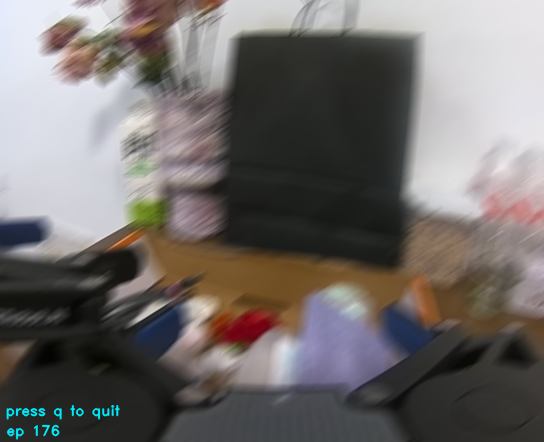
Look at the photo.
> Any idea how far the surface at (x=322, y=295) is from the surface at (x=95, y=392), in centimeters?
21.7 centimetres
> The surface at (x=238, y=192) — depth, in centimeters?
43.9 centimetres
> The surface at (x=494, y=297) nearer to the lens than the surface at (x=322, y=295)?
Nope
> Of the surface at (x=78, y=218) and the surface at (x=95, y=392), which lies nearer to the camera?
The surface at (x=95, y=392)
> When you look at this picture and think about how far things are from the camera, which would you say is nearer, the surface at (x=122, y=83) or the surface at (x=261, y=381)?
The surface at (x=261, y=381)
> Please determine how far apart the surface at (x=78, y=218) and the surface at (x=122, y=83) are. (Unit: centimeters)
46.1 centimetres
